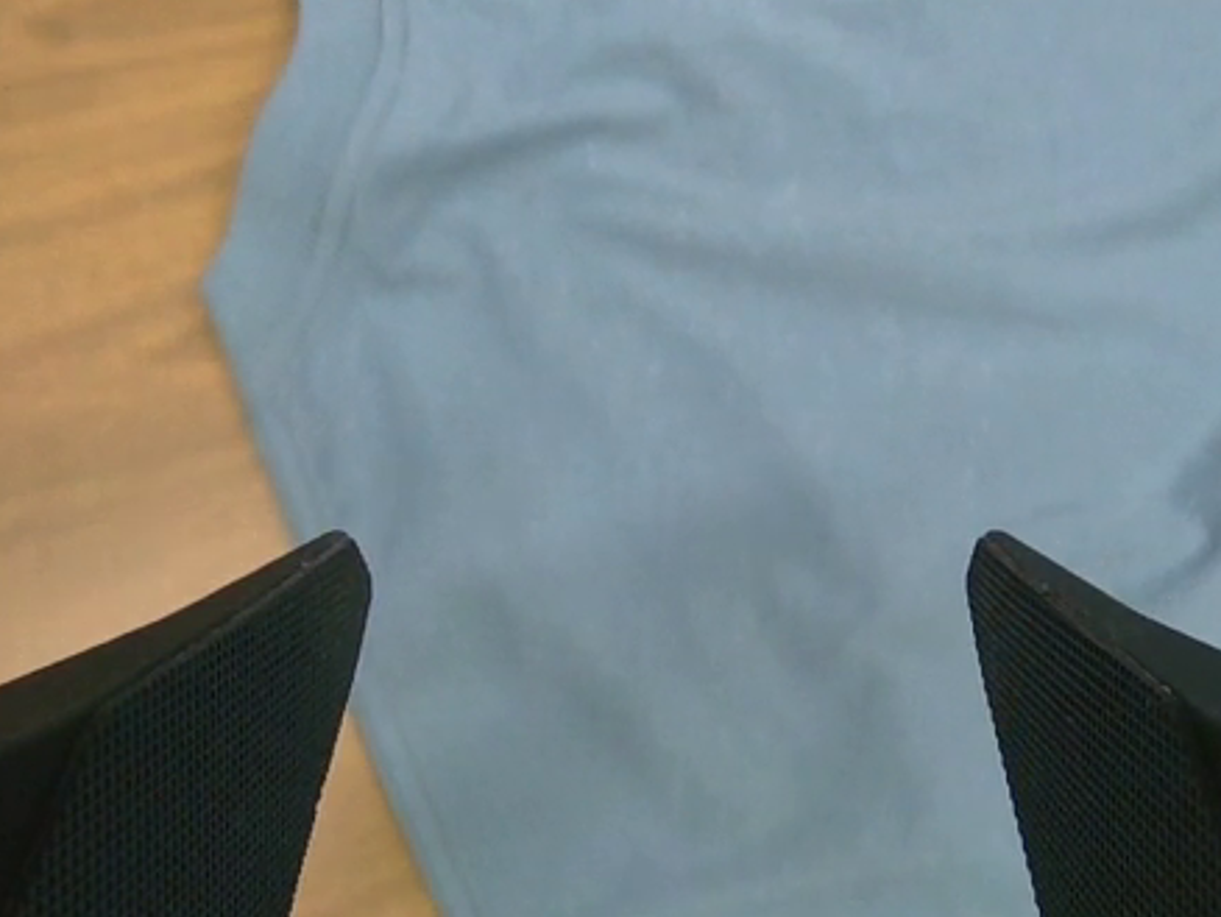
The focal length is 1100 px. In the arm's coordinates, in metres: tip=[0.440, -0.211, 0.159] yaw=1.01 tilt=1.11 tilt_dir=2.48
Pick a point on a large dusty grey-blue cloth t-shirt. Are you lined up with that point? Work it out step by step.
Large dusty grey-blue cloth t-shirt: at (815, 160)
Going straight down, the gripper lands at: (576, 613)
Offset right in the image ≈ 0.064 m
Offset up in the image ≈ 0.128 m
Image right, in the arm's axes = (cos(yaw), sin(yaw)) = (cos(1.01), sin(1.01)) = (0.532, 0.847)
Image up, in the arm's axes = (-sin(yaw), cos(yaw)) = (-0.847, 0.532)
Move = offset right × image right + offset up × image up = 0.064 × (0.532, 0.847) + 0.128 × (-0.847, 0.532) = (-0.074, 0.122) m
New position = tip + move = (0.440, -0.211) + (-0.074, 0.122) = (0.366, -0.089) m
Length of the move = √((-0.074)² + 0.122²) = 0.143 m
Lined up (within 0.02 m)? 0.143 ≥ 0.02, so no
